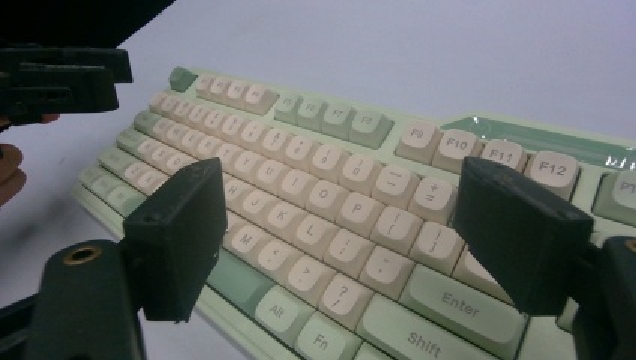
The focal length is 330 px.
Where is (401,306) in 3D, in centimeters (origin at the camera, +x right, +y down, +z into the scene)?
(3.2, 4.9, 12.5)

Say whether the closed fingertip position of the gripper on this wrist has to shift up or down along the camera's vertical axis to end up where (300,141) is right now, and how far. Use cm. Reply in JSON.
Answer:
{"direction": "up", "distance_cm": 2.8}

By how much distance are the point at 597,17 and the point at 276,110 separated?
0.23 m

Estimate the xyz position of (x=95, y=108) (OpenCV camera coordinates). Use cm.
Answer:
(-12.6, -4.0, 18.4)

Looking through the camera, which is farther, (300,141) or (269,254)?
(300,141)

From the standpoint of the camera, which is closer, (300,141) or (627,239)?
(627,239)

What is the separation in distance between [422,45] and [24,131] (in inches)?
16.86

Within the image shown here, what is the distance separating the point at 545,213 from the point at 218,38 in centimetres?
38.4

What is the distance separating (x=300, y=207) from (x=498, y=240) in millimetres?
103

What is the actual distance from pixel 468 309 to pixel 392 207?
1.97 inches

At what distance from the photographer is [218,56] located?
0.35 meters

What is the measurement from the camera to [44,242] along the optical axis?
249 millimetres

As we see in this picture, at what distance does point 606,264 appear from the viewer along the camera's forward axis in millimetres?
60

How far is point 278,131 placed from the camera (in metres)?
0.19

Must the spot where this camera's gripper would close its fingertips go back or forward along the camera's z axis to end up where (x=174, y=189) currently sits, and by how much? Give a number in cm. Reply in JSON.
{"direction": "back", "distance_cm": 3.5}

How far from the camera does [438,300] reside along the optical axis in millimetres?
121

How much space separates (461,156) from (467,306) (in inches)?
2.50

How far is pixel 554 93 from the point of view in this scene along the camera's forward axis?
19.6 centimetres

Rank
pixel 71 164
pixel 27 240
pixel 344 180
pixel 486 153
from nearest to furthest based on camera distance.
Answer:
pixel 486 153
pixel 344 180
pixel 27 240
pixel 71 164

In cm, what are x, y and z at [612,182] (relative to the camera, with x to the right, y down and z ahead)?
(10.9, 0.1, 11.9)

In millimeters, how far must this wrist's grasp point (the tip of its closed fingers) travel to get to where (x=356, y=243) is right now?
39

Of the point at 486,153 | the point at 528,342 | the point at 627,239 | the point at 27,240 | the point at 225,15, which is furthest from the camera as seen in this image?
the point at 225,15

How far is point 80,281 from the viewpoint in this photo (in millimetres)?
56

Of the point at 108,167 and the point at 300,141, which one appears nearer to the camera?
the point at 300,141

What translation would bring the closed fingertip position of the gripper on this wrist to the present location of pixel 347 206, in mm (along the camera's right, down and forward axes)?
(5, 6, 42)

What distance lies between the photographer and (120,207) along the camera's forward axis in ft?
0.68

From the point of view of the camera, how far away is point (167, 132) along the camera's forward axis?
23.4cm
